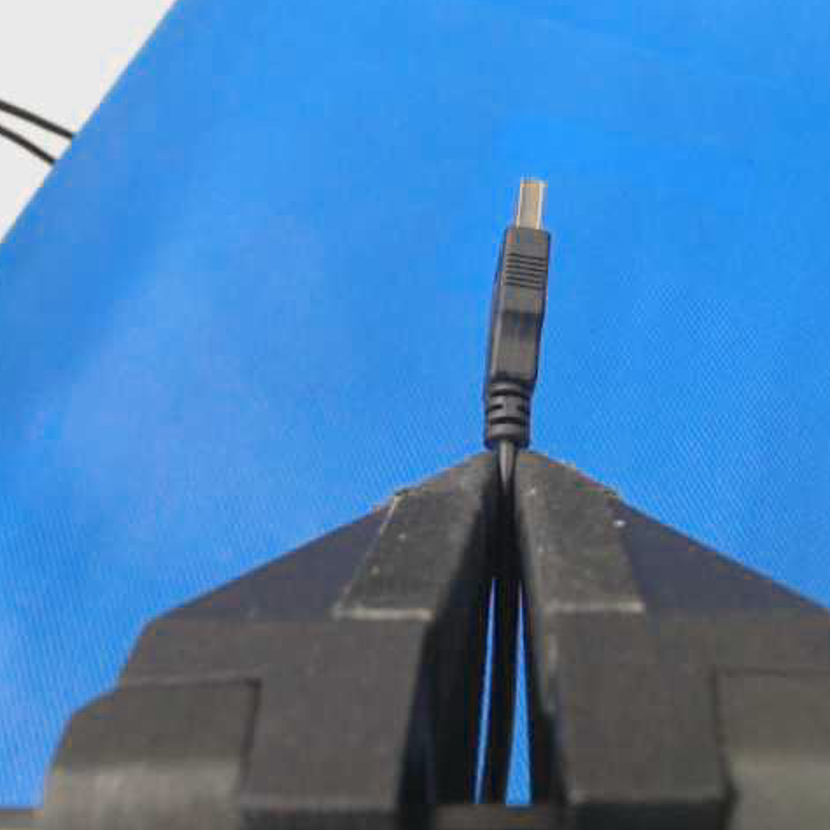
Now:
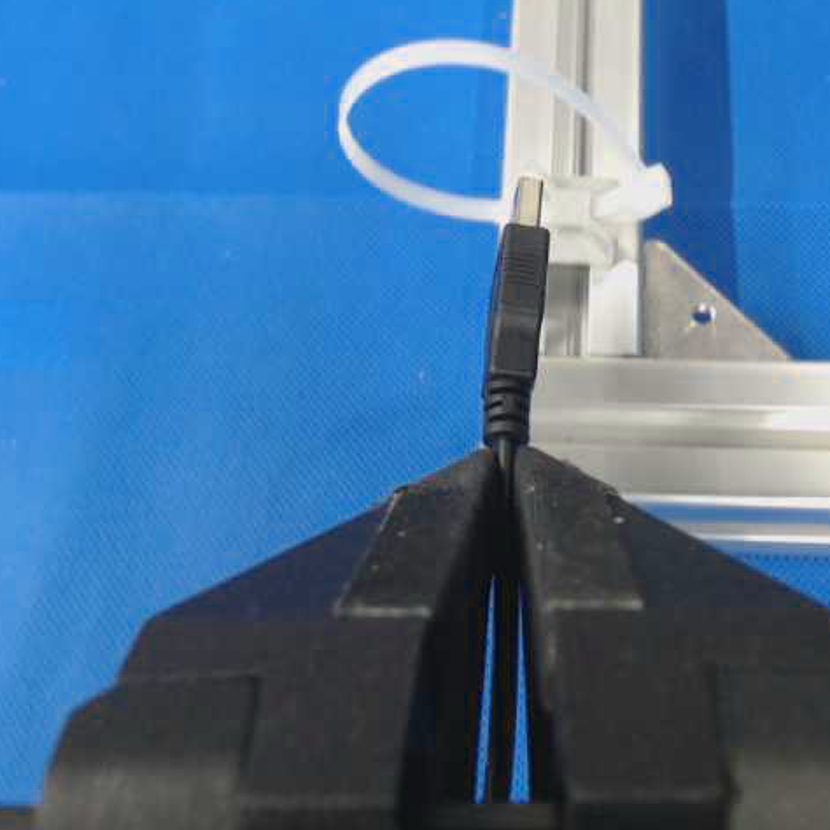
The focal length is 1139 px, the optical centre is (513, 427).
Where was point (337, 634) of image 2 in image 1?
on the gripper
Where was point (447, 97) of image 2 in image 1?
out of view
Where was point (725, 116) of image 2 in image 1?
out of view
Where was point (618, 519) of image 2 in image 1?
on the gripper
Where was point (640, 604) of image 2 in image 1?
on the gripper
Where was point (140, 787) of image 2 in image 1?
on the gripper
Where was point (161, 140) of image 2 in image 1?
out of view
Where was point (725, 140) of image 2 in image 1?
out of view
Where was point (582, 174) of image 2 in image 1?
out of view
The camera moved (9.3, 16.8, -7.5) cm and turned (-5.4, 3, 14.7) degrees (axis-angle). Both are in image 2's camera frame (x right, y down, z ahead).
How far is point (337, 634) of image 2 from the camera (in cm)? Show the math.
Match in image 1: it moves with the camera, so can't triangulate
Depth ≈ 7.8 cm
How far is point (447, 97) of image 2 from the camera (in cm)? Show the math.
Match in image 1: out of view, so can't triangulate
Depth ≈ 28.0 cm
